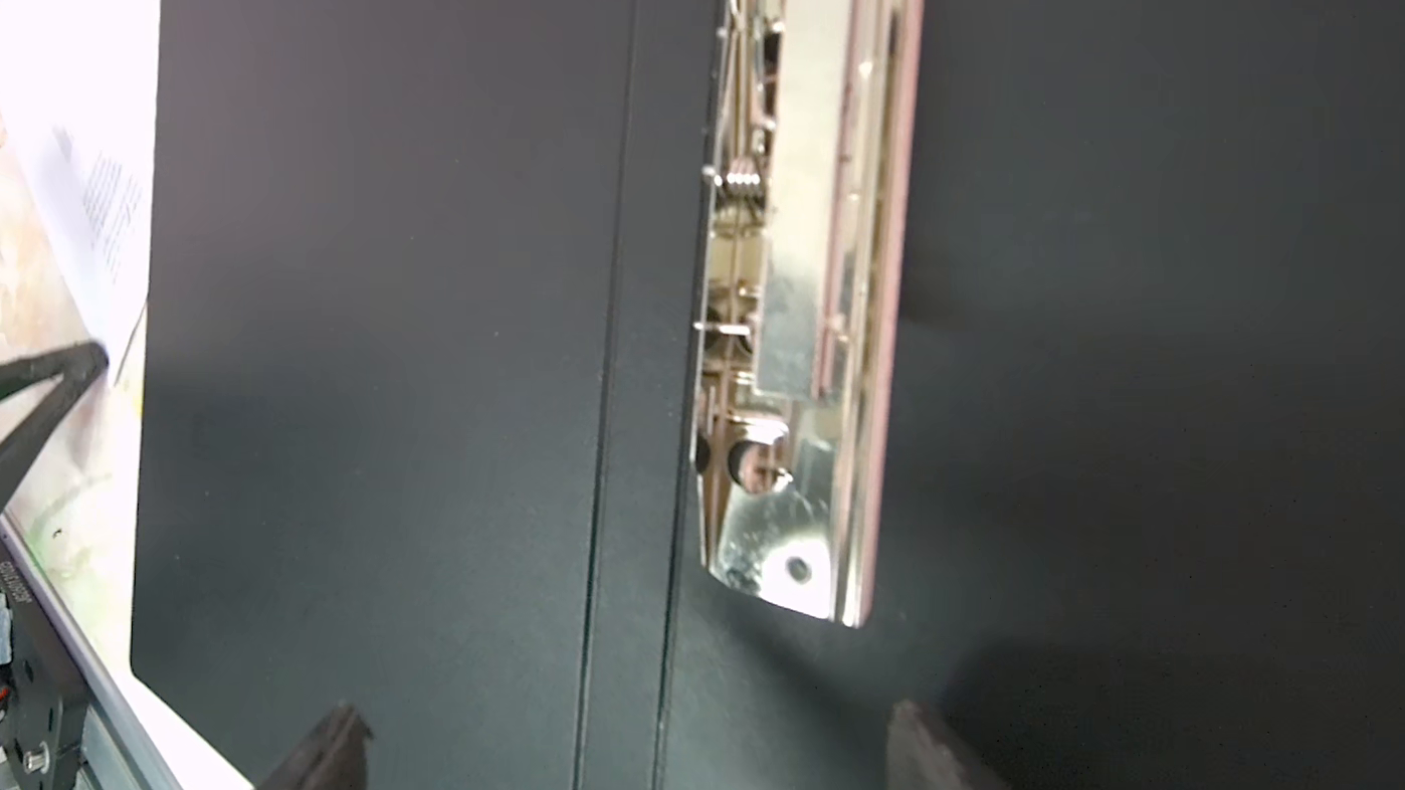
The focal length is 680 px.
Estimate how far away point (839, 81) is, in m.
0.095
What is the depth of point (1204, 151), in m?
0.085
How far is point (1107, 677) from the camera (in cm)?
8.9
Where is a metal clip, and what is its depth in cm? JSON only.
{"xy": [784, 269], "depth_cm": 10.3}
